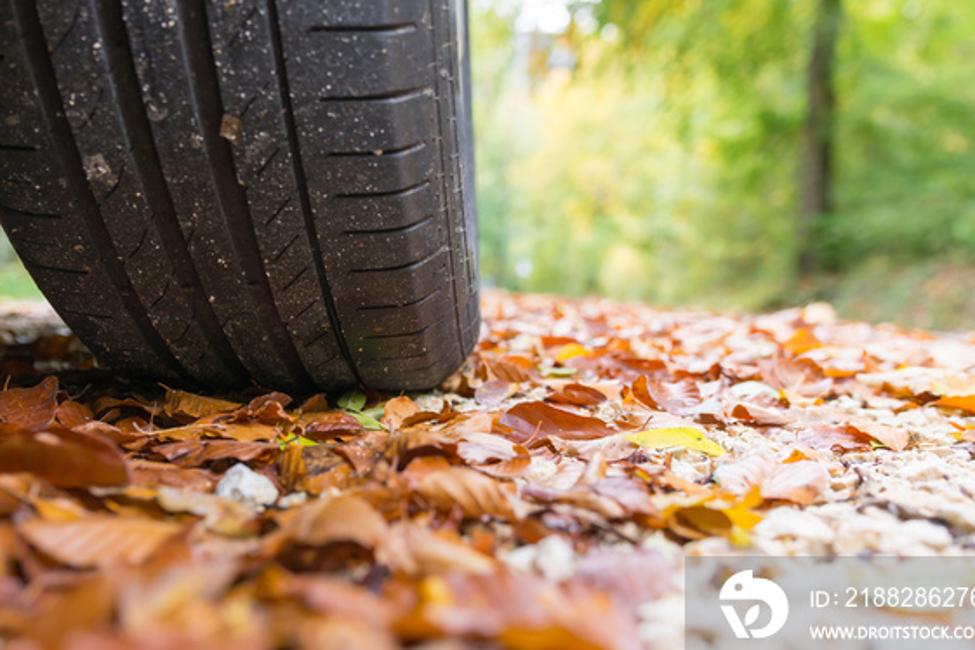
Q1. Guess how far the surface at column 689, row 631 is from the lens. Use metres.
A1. 0.203

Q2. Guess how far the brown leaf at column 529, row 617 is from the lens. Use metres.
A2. 0.186

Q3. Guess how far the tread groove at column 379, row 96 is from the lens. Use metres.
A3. 0.289

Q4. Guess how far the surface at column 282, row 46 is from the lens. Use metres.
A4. 0.276

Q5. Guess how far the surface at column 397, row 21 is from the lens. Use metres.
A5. 0.282

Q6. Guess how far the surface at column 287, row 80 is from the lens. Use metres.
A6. 0.282

